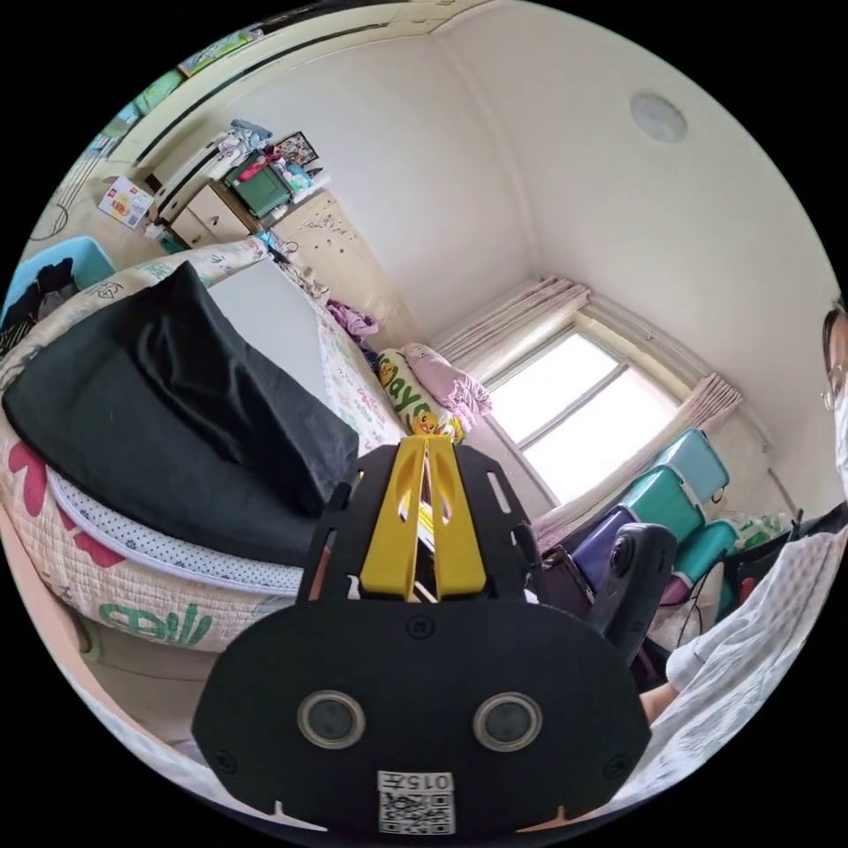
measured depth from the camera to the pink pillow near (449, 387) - 1.50 m
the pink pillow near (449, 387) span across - 0.24 m
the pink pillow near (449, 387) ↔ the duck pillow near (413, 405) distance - 0.25 m
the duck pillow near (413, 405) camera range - 1.56 m
